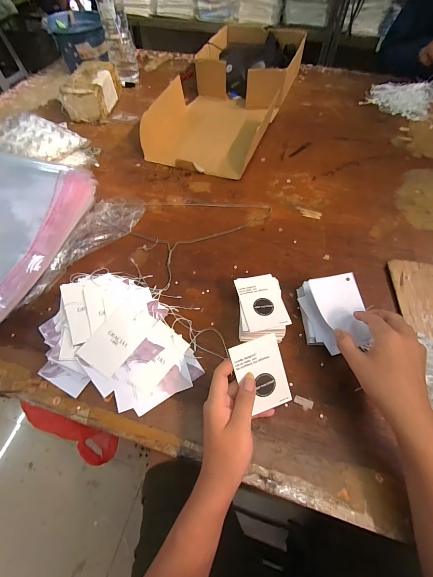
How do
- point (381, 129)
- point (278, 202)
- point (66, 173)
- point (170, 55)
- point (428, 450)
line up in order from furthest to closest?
point (170, 55), point (381, 129), point (278, 202), point (66, 173), point (428, 450)

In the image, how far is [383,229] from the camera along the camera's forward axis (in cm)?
53.3

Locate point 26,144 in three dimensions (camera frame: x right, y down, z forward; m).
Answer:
(-0.405, -0.307, 0.589)

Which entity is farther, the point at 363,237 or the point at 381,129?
the point at 381,129

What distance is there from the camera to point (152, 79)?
91.4cm

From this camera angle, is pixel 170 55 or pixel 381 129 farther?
pixel 170 55

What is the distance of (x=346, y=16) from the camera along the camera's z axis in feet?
4.665

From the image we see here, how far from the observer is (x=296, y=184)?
24.21 inches

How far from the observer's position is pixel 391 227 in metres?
0.537

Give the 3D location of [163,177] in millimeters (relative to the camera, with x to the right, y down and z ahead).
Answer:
(-124, -259, 643)

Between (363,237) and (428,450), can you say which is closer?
(428,450)

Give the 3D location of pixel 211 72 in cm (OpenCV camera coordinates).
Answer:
(-1.3, -59.7, 76.6)

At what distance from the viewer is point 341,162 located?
65.6cm

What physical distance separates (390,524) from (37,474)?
1055 mm

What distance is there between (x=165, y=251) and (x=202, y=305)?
136 millimetres

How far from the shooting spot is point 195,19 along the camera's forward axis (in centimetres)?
174.3

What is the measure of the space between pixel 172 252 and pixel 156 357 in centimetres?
20.6

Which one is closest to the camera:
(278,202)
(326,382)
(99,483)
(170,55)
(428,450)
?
(428,450)

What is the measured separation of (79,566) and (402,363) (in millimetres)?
1058

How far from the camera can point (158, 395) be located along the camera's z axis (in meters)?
0.370

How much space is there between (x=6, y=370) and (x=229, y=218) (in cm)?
44.5

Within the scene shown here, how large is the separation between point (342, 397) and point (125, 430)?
286mm

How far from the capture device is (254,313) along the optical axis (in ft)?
1.304
